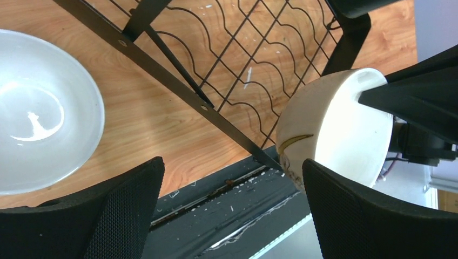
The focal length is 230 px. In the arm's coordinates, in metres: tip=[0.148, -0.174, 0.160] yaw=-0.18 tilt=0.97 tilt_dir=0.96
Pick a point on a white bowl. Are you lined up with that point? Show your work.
White bowl: at (51, 102)
Spot straight below the gripper: (166, 143)
Gap right in the image ≈ -0.110 m
Gap up in the image ≈ 0.041 m
Image right, in the arm's axes = (cos(yaw), sin(yaw)) = (cos(-0.18), sin(-0.18)) = (0.984, -0.179)
Image up, in the arm's axes = (-sin(yaw), cos(yaw)) = (0.179, 0.984)
Move = gap right × image right + gap up × image up = -0.110 × (0.984, -0.179) + 0.041 × (0.179, 0.984) = (-0.101, 0.060) m
New position = tip + move = (0.148, -0.174) + (-0.101, 0.060) = (0.047, -0.114) m
Distance to move = √((-0.101)² + 0.060²) = 0.117 m
Lined up (within 0.02 m)? 0.117 ≥ 0.02, so no
